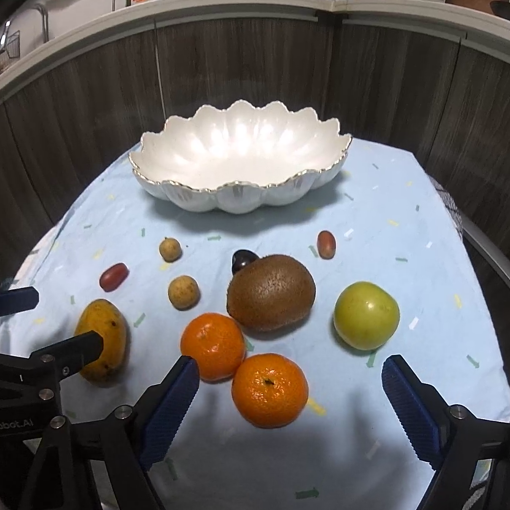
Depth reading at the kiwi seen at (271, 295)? Around 16.5 cm.
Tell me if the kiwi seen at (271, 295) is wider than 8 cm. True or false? False.
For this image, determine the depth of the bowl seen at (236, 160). Around 34.7 cm.
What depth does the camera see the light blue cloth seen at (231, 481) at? Around 12.6 cm.
